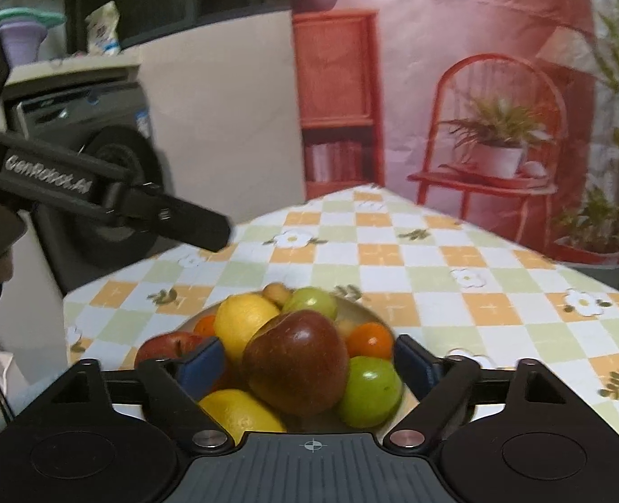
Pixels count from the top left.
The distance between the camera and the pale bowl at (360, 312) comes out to 11 in.
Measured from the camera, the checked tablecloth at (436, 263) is 16 in away.
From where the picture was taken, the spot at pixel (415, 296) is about 13 in away.
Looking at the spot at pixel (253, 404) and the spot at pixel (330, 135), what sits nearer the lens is the spot at pixel (253, 404).
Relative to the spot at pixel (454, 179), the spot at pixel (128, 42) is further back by 10 in.
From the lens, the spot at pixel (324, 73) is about 29 in away.
